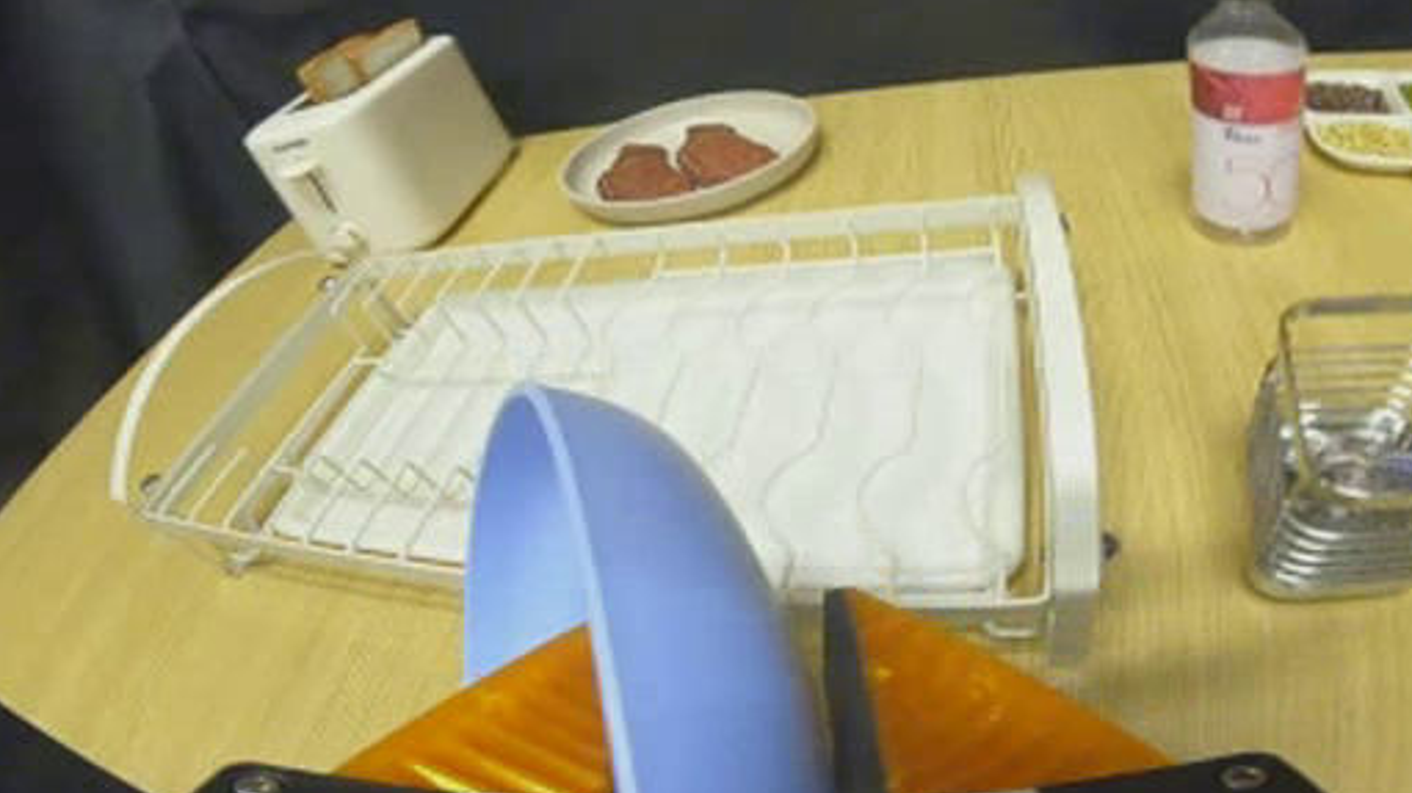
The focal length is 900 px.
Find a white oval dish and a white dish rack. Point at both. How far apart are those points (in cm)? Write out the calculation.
White oval dish: at (769, 114), depth ≈ 68.7 cm
White dish rack: at (844, 344), depth ≈ 45.4 cm
Offset across the image ≈ 19.0 cm
Depth offset = 68.7 − 45.4 = 23.3 cm
Straight-line distance = √(offset across the image² + depth offset²) = √(19.0² + 23.3²) = 30.1 cm
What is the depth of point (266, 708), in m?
0.348
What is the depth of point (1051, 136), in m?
0.576
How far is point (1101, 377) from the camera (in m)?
0.396
